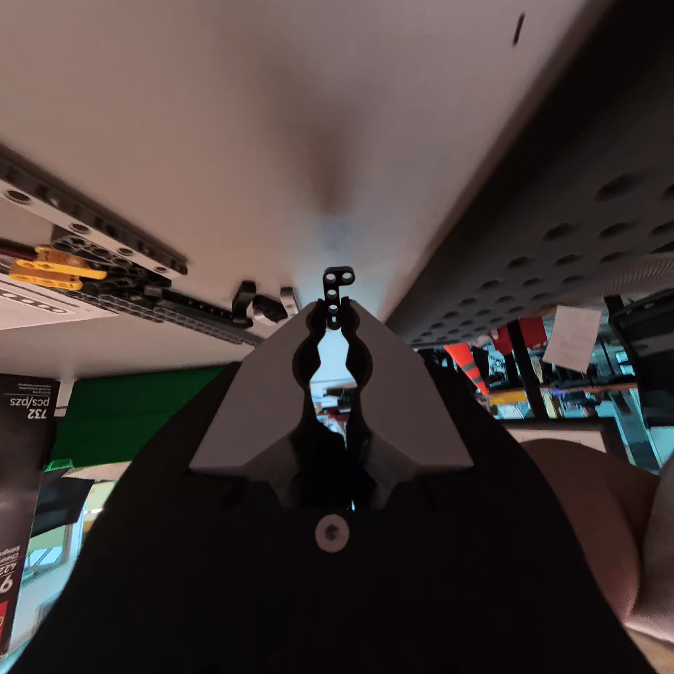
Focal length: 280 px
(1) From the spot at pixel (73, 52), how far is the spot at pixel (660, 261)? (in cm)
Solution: ~38.3 cm
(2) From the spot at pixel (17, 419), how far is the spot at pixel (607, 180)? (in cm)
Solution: ~48.3 cm
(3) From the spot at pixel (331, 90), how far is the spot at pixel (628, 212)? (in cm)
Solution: ~11.0 cm
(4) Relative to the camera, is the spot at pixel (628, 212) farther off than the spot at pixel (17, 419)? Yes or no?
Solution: no
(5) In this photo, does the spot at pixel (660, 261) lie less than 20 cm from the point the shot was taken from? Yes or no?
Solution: no
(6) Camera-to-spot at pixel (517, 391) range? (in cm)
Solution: ~270.4 cm
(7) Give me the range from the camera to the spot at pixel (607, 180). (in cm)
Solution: ~8.4 cm
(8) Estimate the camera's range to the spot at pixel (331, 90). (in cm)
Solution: ~7.3 cm
